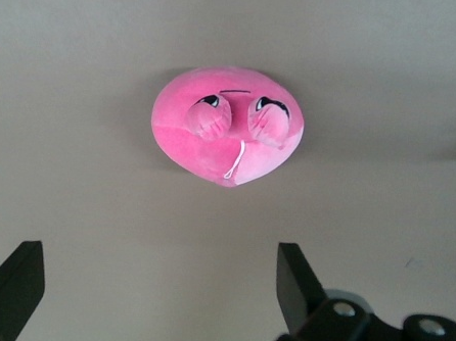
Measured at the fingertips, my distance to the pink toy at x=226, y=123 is 25.5 cm.
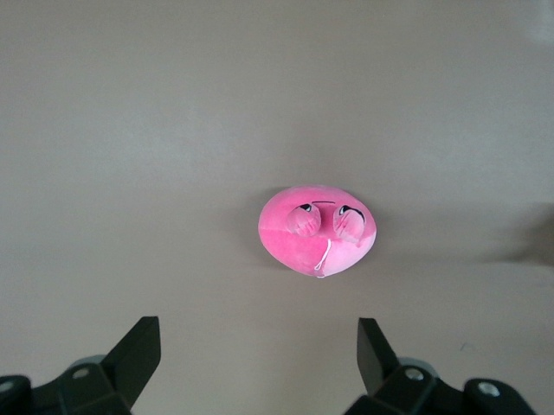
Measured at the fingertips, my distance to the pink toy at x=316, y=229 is 30.0 cm.
